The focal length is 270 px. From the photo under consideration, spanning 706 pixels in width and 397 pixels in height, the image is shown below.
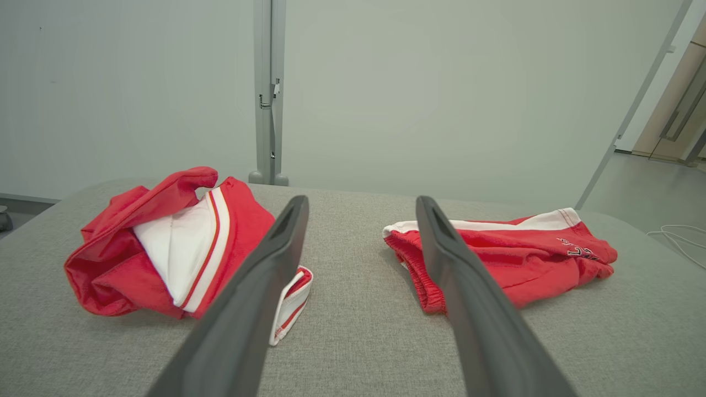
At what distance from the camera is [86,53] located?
1.794ft

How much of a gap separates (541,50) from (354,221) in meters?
0.61

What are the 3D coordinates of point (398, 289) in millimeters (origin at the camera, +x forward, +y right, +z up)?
(265, 46, -98)

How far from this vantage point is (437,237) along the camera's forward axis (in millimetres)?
81

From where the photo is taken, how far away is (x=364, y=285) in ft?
0.86

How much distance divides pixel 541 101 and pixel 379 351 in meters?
0.72

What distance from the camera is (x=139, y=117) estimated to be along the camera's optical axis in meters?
0.62

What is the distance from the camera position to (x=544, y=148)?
2.334 ft

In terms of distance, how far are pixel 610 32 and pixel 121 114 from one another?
3.778 ft

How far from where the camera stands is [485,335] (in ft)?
0.19

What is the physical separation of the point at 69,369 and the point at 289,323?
151mm

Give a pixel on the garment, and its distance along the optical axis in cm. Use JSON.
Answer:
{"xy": [496, 253], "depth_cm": 25.6}

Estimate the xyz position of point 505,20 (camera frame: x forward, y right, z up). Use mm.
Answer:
(571, 335, 371)

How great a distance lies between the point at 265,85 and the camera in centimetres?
61.2

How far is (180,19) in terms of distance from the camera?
1.761 ft

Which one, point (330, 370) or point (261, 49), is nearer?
point (330, 370)

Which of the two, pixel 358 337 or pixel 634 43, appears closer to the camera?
pixel 358 337

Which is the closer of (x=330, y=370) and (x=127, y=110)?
(x=330, y=370)
